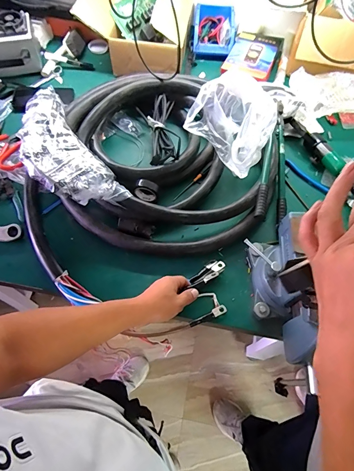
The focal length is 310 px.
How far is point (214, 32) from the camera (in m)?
0.973
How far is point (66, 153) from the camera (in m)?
0.627
